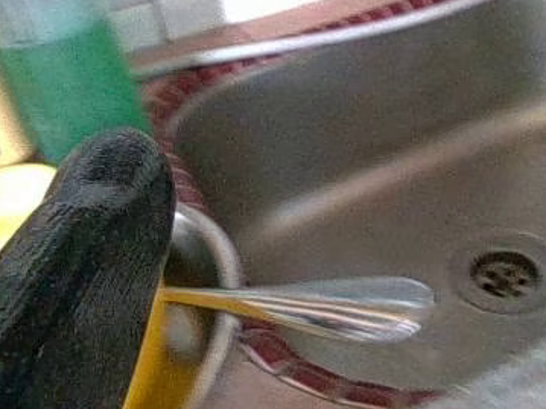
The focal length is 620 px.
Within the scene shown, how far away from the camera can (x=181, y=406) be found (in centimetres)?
18.0

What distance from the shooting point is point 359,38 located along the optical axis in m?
0.467

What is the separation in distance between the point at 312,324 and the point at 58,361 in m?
0.132

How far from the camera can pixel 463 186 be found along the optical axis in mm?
522

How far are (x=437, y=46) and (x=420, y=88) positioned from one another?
0.039m

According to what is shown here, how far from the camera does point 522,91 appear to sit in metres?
0.543

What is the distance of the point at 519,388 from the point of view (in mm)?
168

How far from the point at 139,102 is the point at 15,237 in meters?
0.288

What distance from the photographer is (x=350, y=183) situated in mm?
525

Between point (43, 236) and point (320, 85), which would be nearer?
point (43, 236)

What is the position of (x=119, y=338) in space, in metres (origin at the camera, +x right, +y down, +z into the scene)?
(-0.019, 0.017, 0.083)

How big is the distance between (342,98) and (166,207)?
404 millimetres

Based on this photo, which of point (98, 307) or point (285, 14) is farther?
point (285, 14)

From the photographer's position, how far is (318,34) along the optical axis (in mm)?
461

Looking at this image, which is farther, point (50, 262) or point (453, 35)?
point (453, 35)

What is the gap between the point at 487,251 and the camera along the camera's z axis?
1.519 feet

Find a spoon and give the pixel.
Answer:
[324, 310]

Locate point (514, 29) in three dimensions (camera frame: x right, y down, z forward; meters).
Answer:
(0.211, -0.152, 0.508)
